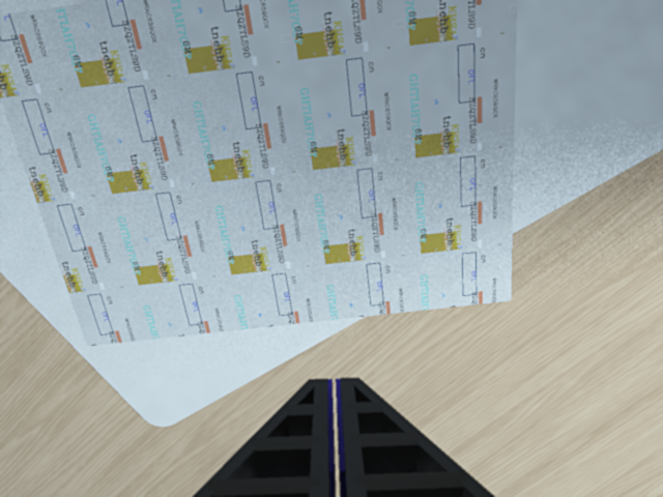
- Okay, the point at (323, 348) versus the point at (96, 99): which one's closer to the camera?
A. the point at (96, 99)
B. the point at (323, 348)
- A. the point at (96, 99)
- Okay, the point at (84, 440) versus the point at (604, 25): which one's closer to the camera?
A. the point at (604, 25)
B. the point at (84, 440)
- A. the point at (604, 25)
- How far is the point at (192, 308) from where the picture was taken?
A. 1.09 m
B. 2.01 m
C. 0.32 m
D. 0.59 m
- C. 0.32 m
- camera to the point at (4, 120) distance pls
A. 0.27 m
B. 0.39 m
- A. 0.27 m
- What's the distance from my viewpoint to the point at (155, 279)?
A. 0.49 m
B. 0.19 m
C. 0.79 m
D. 0.31 m
- D. 0.31 m
- How far are the point at (192, 308) and the point at (96, 99) from each other?
A. 0.14 m
B. 0.08 m
- A. 0.14 m
